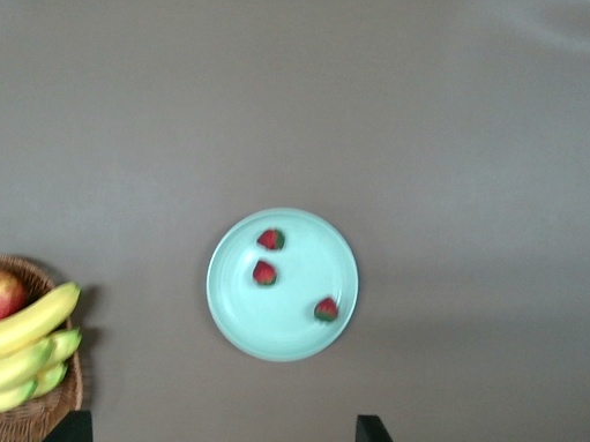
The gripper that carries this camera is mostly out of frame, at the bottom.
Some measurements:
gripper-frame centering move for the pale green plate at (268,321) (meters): right 0.03 and down 0.04
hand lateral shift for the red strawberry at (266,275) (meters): right 0.03
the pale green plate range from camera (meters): 0.61
